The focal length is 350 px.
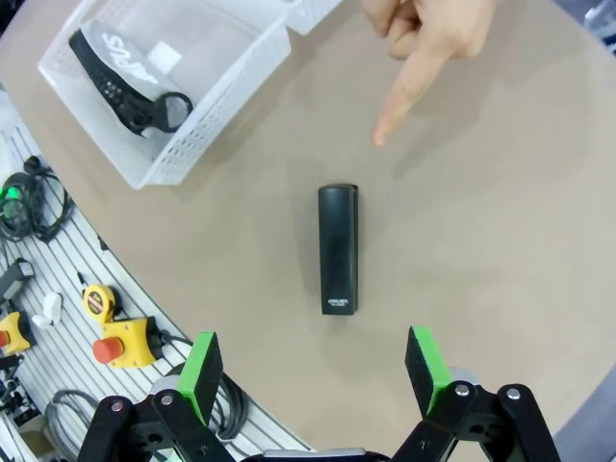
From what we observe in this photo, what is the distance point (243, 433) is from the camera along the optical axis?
0.49 metres

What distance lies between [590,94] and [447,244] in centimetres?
25.7

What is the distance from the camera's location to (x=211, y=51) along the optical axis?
355mm

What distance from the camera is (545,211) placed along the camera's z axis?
29.4 cm

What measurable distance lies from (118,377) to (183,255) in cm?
35.7

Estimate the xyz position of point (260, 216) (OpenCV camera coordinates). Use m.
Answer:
(-0.048, -0.022, 0.346)

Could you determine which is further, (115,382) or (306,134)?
(115,382)

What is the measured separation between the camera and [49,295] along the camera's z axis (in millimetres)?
537

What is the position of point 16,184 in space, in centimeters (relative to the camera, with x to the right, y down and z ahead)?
(-62.6, -11.5, 55.5)

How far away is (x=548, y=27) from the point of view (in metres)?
0.28

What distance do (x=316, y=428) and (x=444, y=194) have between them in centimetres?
27.4

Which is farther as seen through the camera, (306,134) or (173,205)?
(173,205)

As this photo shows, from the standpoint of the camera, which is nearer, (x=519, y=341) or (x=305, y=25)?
(x=519, y=341)

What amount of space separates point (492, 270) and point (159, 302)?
0.35 meters

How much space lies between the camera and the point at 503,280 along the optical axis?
0.30m

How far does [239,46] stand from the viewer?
1.145 feet

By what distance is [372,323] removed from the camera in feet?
1.07

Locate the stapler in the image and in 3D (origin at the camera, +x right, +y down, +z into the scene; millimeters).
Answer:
[339,248], at (25, 9, 287)
